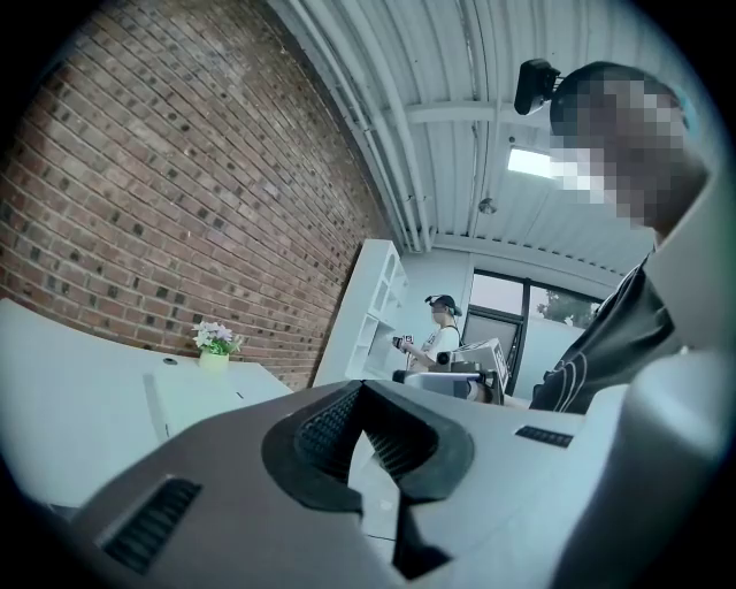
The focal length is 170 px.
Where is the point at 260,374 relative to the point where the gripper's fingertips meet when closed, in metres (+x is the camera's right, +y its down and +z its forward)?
(-0.529, 0.348, 0.623)

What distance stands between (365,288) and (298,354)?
718mm

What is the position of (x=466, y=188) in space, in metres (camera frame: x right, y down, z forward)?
(1.148, -1.207, 1.643)

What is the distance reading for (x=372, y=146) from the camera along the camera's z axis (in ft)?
3.852

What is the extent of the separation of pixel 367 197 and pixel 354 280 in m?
0.836

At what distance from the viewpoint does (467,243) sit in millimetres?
2386

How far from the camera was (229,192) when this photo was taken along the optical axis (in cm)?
57.7

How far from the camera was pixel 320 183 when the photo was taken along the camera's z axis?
3.350 feet

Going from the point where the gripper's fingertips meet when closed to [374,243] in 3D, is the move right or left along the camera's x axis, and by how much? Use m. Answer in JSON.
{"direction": "right", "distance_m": 0.066}

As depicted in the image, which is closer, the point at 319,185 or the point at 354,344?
the point at 319,185

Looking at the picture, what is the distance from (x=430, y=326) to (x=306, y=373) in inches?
65.48

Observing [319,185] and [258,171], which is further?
[319,185]

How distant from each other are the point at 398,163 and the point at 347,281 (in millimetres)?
1150

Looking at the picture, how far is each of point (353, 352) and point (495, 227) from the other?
2.415 meters

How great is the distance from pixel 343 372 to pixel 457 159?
2.219 m

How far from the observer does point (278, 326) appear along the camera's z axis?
985 millimetres

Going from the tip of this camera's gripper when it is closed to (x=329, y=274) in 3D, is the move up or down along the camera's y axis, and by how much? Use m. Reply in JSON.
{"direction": "up", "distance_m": 0.200}

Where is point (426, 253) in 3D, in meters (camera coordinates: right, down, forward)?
(0.956, -0.633, 2.639)

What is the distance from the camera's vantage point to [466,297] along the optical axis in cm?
223.2

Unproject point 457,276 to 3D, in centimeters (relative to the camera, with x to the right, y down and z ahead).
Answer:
(134.0, -24.5, 237.2)

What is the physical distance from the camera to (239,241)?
2.240 ft

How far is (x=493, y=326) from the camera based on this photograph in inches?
88.22

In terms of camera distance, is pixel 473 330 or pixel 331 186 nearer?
pixel 331 186

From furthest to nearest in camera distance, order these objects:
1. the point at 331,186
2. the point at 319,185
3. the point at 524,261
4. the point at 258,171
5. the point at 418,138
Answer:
the point at 524,261, the point at 418,138, the point at 331,186, the point at 319,185, the point at 258,171

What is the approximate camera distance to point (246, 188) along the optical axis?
25.06 inches

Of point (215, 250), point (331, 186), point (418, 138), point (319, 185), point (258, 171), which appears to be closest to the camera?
point (215, 250)

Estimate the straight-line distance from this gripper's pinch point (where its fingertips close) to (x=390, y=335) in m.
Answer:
2.090
